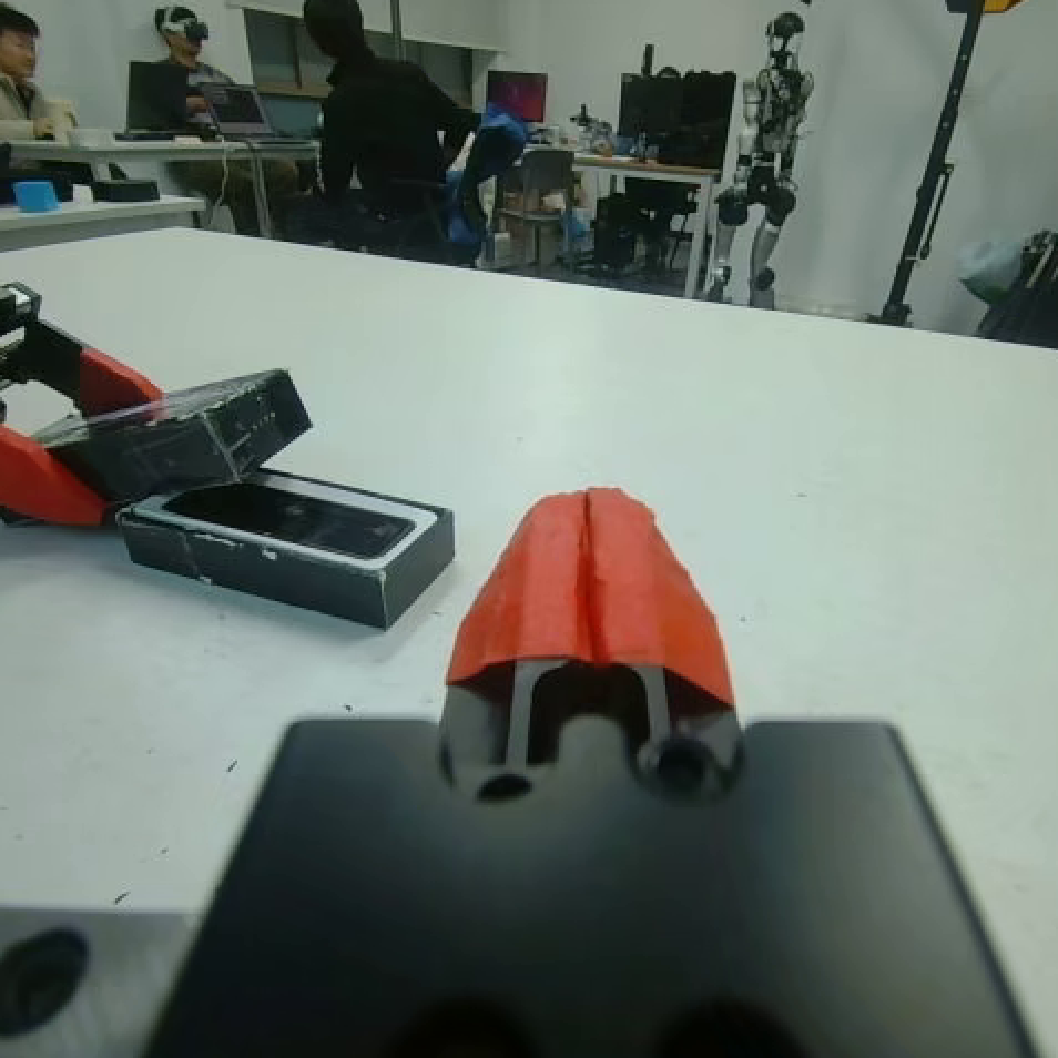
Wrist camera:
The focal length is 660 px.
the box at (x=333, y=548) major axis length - 10.6 centimeters
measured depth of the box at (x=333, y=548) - 21.2 centimeters
